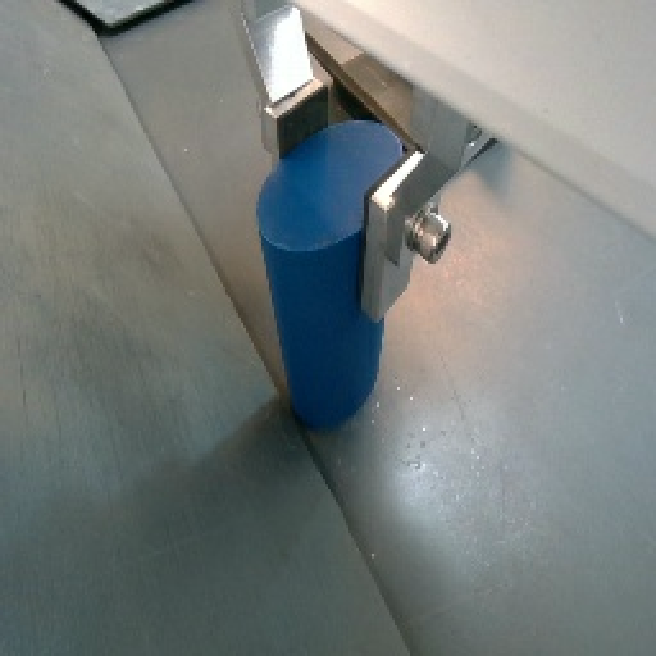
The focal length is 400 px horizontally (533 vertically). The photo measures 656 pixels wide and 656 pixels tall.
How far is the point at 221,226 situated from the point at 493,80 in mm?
216

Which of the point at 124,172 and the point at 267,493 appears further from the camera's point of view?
the point at 124,172

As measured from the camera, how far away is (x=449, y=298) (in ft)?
0.74

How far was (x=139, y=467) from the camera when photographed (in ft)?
0.42

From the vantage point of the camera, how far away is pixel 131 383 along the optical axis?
146 millimetres

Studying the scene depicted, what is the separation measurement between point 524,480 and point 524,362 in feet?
0.16

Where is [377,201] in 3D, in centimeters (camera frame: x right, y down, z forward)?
(1.6, -2.7, 11.2)

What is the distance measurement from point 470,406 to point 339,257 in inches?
4.44

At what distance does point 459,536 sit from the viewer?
0.17 m

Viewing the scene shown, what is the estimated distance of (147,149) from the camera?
27.4 cm

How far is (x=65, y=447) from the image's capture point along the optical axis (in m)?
0.12

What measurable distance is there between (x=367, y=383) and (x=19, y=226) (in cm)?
15.4

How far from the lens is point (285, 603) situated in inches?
5.14

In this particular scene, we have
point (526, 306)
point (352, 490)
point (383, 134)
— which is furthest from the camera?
point (526, 306)

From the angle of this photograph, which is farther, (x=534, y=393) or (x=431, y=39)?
(x=534, y=393)

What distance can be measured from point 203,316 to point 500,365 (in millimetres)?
153

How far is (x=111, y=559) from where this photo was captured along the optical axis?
0.11 metres

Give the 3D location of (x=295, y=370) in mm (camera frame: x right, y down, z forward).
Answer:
(-10, 13, 167)

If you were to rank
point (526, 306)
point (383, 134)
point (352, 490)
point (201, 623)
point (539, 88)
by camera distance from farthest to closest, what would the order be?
point (526, 306) > point (352, 490) > point (383, 134) > point (201, 623) > point (539, 88)

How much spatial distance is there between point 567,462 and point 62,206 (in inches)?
9.87

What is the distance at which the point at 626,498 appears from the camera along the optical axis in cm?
17.6

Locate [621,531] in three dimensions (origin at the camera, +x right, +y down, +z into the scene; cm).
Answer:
(13.0, 6.6, 17.1)

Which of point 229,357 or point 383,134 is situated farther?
point 229,357
